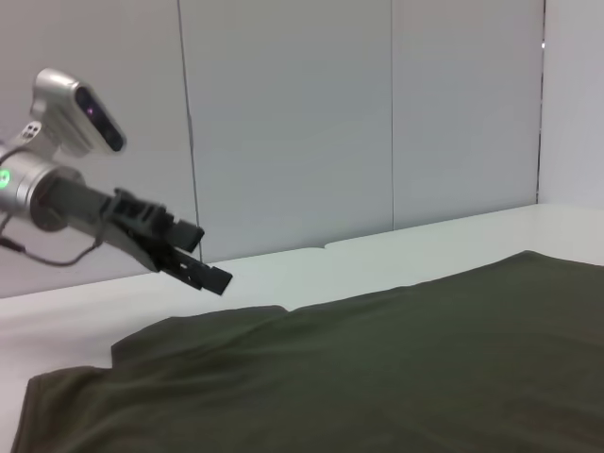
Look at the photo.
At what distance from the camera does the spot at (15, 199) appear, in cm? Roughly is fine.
It's roughly 53 cm from the lens.
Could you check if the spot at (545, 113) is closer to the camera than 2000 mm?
yep
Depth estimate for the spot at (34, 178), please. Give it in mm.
It's 536 mm away.
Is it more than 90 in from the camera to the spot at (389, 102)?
nope
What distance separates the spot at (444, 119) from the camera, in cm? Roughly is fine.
Around 113 cm.
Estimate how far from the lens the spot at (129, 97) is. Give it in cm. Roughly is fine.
Depth: 82 cm.
